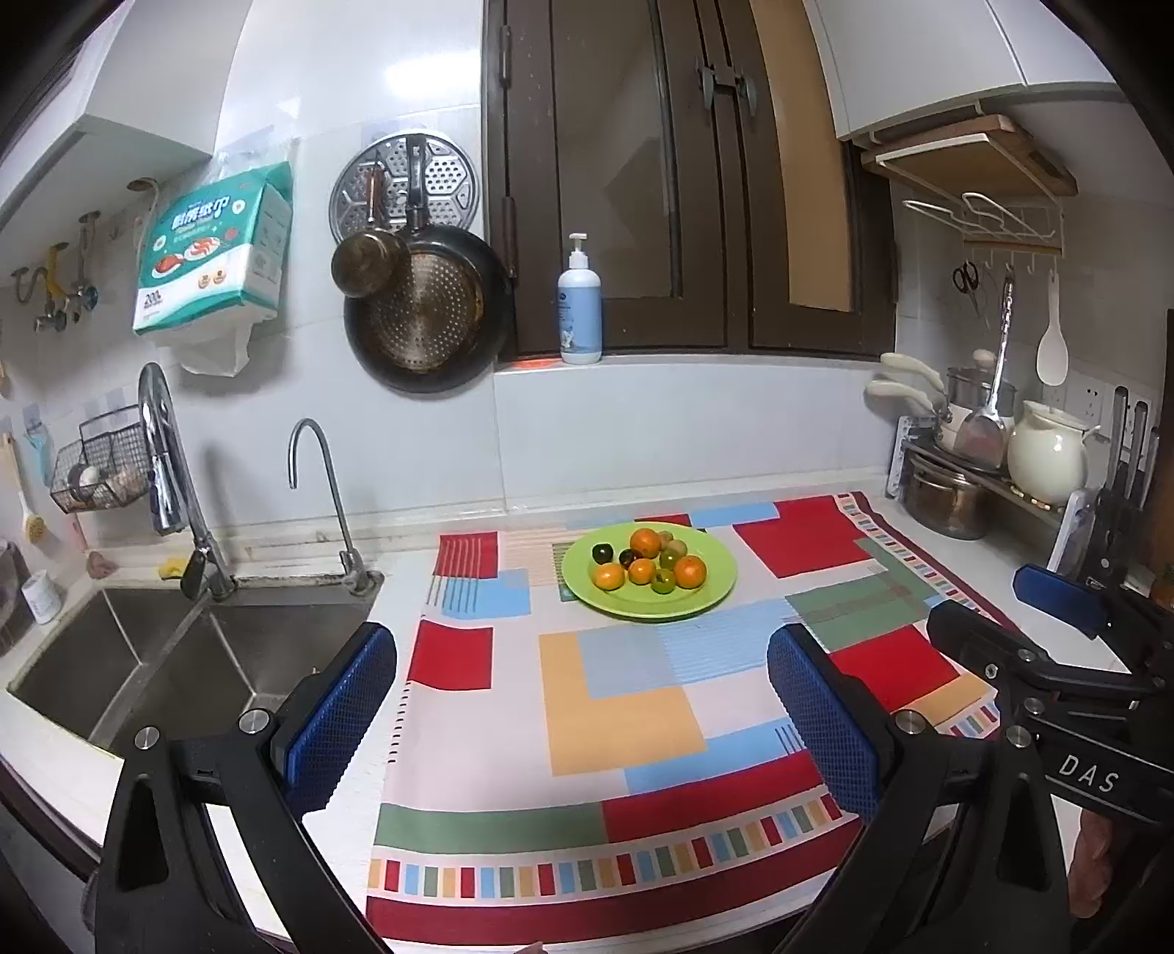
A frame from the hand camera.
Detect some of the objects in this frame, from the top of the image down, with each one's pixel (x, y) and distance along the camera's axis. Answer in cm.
1. black frying pan: [447, 315]; 51.2 cm
2. stainless steel pot: [945, 500]; 58.2 cm
3. orange fruit: [645, 541]; 58.7 cm
4. orange fruit: [690, 571]; 52.0 cm
5. orange fruit: [641, 571]; 53.7 cm
6. orange fruit: [610, 576]; 52.9 cm
7. green plate: [631, 601]; 51.3 cm
8. patterned tablecloth: [560, 768]; 31.4 cm

